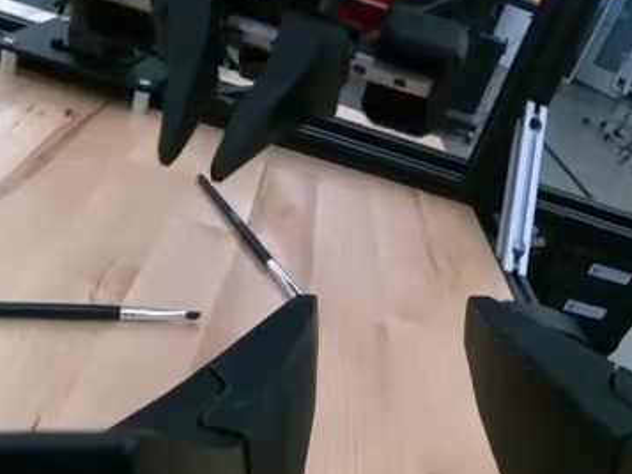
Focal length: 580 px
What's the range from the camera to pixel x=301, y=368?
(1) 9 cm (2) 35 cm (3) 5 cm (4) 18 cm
(1) 9 cm

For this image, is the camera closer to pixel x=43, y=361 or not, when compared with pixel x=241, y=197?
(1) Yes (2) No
(1) Yes

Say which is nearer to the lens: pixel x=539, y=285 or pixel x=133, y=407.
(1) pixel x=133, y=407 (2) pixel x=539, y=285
(1) pixel x=133, y=407

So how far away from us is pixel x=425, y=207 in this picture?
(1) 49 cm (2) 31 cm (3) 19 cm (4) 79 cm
(1) 49 cm

